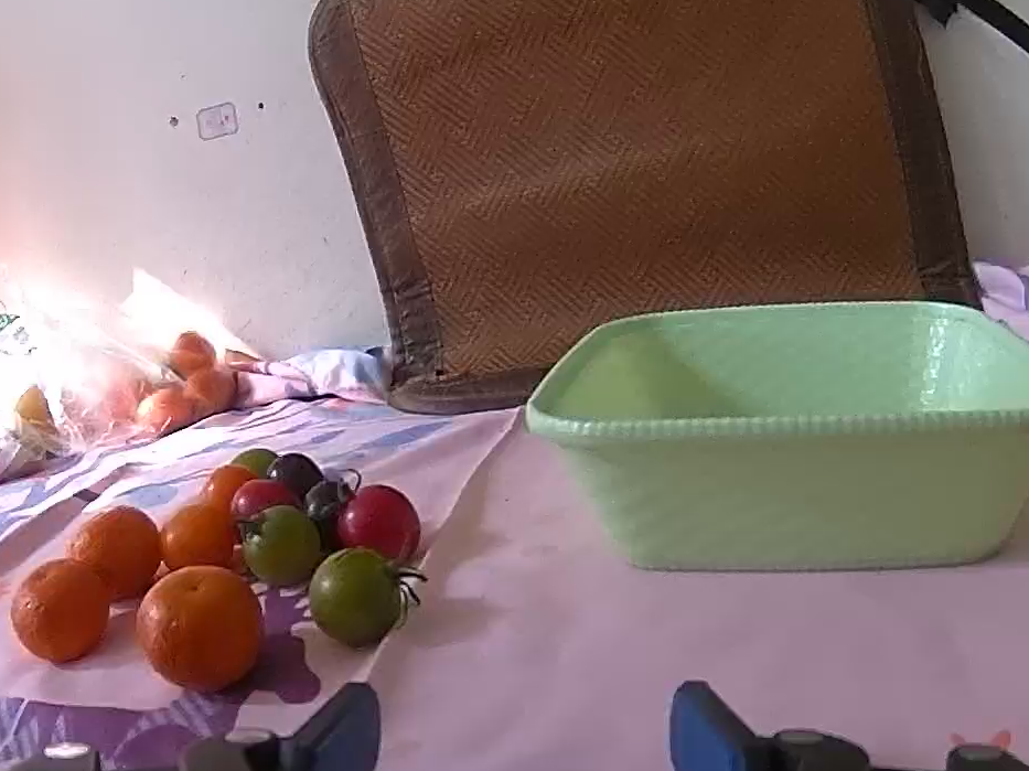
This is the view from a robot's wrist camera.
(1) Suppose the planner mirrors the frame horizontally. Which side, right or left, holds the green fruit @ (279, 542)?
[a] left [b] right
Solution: b
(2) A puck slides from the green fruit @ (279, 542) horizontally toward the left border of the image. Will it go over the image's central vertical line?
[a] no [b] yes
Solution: a
